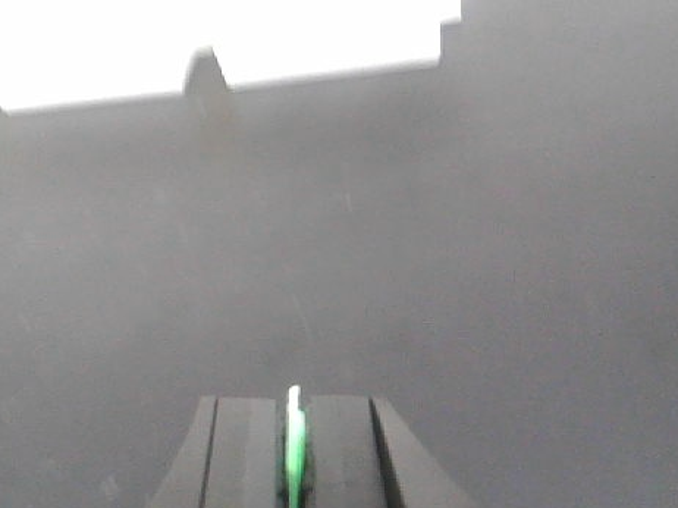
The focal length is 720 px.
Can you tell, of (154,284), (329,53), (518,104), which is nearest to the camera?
(154,284)

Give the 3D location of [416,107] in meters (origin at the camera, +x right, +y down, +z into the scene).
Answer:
(0.041, -0.078, 0.393)

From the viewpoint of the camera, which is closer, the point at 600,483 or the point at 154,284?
the point at 600,483

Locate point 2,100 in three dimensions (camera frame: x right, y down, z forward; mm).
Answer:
(-220, -100, 464)

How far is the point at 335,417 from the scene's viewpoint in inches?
4.24

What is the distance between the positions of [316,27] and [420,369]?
0.218m

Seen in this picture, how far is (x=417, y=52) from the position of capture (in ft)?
1.366

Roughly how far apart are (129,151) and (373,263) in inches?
6.93

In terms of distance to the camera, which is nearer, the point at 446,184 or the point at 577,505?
the point at 577,505

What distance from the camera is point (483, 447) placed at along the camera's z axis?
0.809 ft

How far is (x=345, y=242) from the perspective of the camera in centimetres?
32.8

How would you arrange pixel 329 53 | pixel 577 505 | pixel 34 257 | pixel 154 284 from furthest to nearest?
pixel 329 53 > pixel 34 257 > pixel 154 284 > pixel 577 505

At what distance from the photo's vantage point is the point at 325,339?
28.9 centimetres

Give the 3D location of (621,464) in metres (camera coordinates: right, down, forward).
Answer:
(0.089, 0.067, 0.236)

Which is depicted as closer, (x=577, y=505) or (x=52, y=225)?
(x=577, y=505)

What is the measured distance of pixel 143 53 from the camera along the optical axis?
1.398 feet

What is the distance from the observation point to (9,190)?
40.2cm

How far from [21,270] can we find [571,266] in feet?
0.835

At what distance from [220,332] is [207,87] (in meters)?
0.202

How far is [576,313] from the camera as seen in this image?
280 mm

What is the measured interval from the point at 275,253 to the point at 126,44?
180 millimetres

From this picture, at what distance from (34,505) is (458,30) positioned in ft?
1.133

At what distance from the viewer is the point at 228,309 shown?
1.016ft
